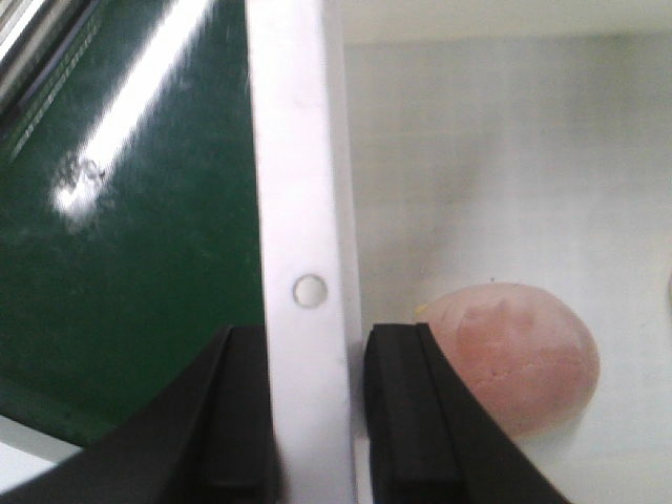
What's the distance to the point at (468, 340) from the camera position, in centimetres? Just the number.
23.8
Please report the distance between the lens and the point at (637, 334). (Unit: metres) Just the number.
0.311
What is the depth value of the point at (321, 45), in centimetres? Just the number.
9.8
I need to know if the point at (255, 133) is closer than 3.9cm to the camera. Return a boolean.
False
